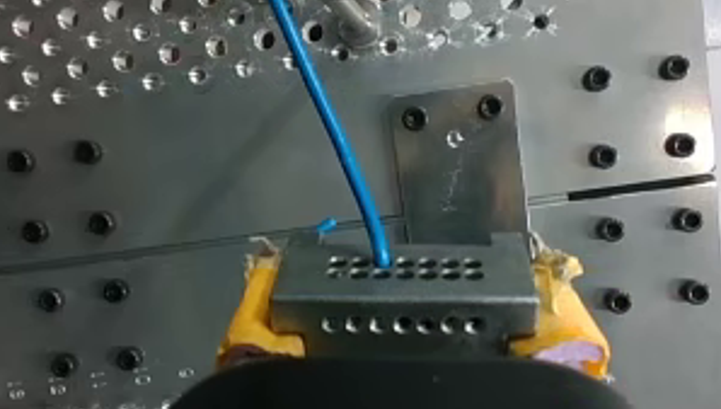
camera depth of the small rectangular steel plate located at (453, 168) = 31.4 cm.
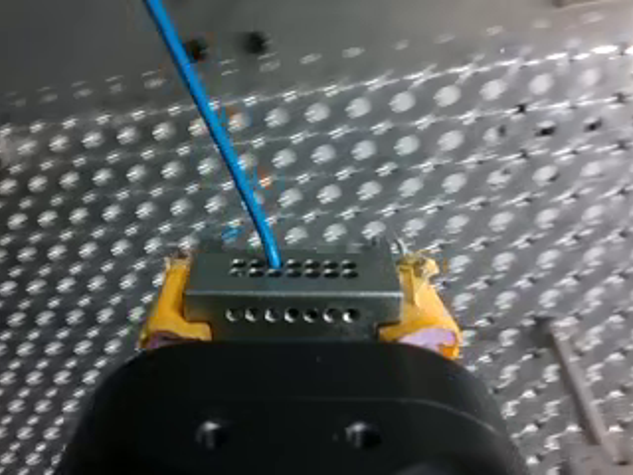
camera depth of the perforated table located at (517, 198) = 30.0 cm.
